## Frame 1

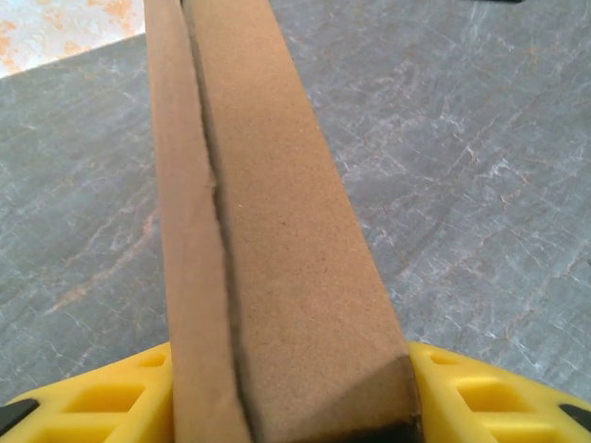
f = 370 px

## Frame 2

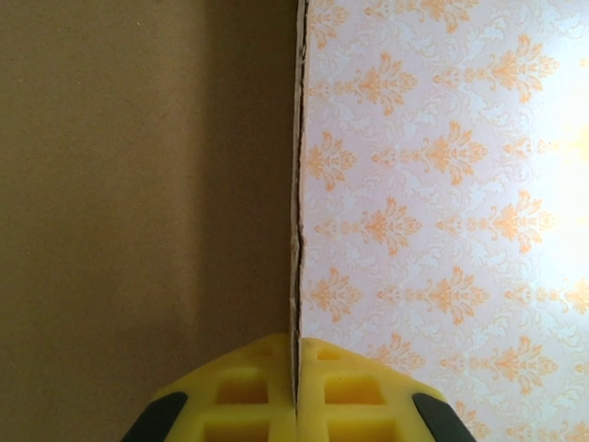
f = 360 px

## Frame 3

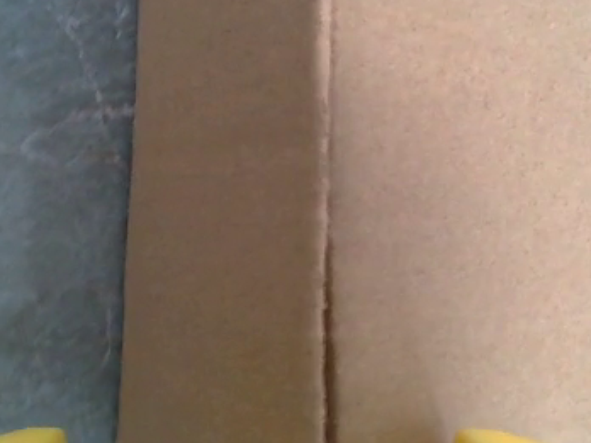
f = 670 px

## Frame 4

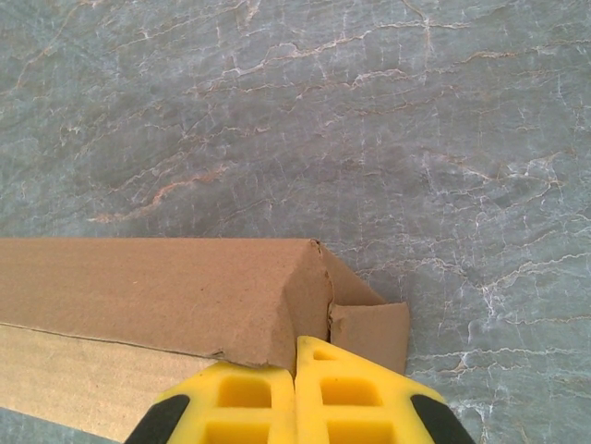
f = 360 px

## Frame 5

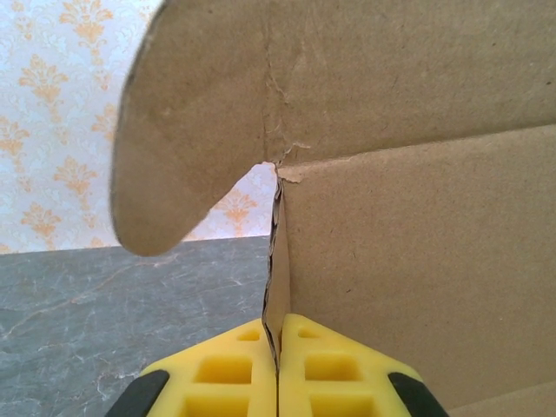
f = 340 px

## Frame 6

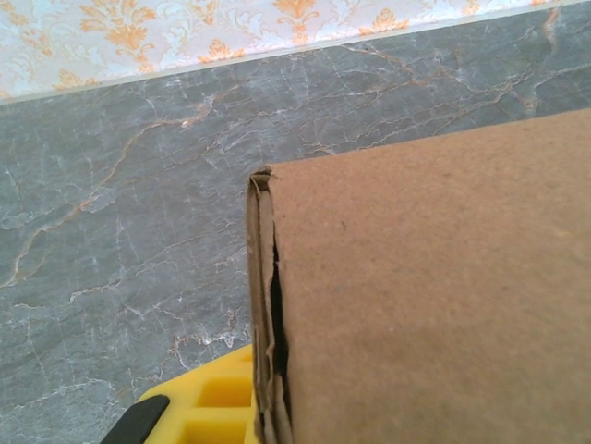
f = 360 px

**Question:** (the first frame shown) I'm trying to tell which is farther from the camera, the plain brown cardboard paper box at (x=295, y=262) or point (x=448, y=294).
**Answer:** Point (x=448, y=294).

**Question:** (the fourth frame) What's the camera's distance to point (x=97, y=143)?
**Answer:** 15.9 in.

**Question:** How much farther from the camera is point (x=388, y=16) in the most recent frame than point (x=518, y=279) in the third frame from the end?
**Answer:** 2.9 in.

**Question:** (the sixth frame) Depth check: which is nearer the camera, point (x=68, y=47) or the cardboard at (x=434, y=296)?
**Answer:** The cardboard at (x=434, y=296).

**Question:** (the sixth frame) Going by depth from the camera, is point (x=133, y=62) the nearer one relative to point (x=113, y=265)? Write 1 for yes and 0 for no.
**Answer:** 0

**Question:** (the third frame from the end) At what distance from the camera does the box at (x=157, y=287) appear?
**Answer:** 4.3 in.

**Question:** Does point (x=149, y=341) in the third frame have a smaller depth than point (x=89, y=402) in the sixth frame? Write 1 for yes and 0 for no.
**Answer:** 1

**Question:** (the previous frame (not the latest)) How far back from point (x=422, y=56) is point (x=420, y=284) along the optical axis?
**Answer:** 1.2 in.

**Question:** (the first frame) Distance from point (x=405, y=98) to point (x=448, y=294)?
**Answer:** 8.3 in.

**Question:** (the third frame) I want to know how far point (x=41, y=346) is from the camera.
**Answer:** 4.3 in.

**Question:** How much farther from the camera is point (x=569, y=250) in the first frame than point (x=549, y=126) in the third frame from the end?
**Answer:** 2.4 in.

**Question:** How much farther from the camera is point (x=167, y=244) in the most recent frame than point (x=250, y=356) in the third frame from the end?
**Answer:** 6.5 in.

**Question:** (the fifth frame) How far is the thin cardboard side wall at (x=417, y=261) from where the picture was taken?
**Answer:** 4.2 in.

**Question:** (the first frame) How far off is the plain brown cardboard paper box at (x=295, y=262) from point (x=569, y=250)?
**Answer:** 11.8 in.

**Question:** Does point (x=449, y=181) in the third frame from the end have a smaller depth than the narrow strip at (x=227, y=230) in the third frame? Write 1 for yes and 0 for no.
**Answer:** 0

